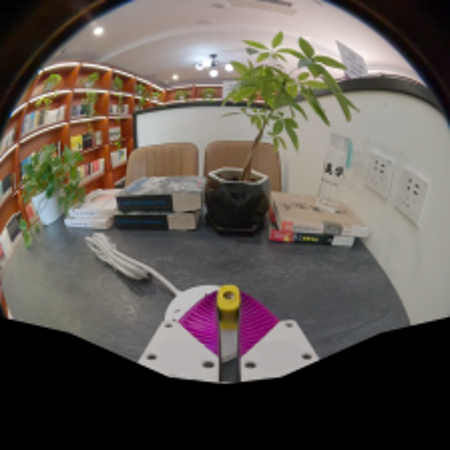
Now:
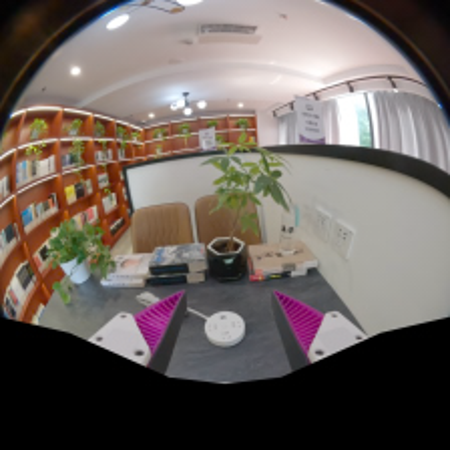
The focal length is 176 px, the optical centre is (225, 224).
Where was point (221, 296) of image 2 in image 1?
[218, 257]
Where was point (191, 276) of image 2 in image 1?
[176, 217]
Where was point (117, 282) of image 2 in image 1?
[79, 220]
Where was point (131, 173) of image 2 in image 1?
[141, 120]
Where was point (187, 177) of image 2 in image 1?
[203, 127]
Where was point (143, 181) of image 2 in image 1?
[153, 128]
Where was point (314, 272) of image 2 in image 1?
[361, 246]
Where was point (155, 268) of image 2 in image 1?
[125, 199]
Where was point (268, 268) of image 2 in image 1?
[302, 222]
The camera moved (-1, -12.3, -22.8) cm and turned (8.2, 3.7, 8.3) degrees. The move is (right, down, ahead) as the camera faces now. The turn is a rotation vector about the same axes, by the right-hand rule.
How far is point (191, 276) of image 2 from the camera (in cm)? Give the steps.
Same point in image 1: (176, 217)
Lens distortion: small
With the camera's turn undone = (176, 217) rotated by (-8.2, -3.7, -8.3) degrees = (164, 251)
Parallax in x = 164 − 191 = -27 px
Pixels from centre = 164 − 225 = -61 px
Depth = (focal length × move right − pixels from centre × move ahead) / parallax = (176 × (-1) − (-61) × (-22.8)) / (-27) = (-176 − 1390.8) / (-27) = -1566.8 / (-27) = 58.0 cm
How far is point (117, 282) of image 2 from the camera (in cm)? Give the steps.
Same point in image 1: (79, 220)
Lens distortion: too large to triangulate
Depth ≈ 56.6 cm
